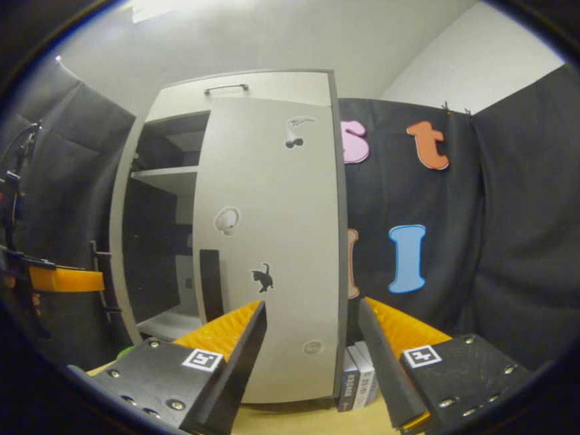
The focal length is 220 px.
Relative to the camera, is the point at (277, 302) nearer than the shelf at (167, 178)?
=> Yep.
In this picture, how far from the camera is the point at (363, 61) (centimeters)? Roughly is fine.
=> It's roughly 131cm from the lens.
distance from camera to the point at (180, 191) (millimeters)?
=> 548mm from the camera.
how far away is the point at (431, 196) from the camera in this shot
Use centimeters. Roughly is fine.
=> 74cm or so.
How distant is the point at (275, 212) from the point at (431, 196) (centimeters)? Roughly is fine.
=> Looks like 71cm.
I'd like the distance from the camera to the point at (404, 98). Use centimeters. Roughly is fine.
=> Roughly 136cm from the viewpoint.
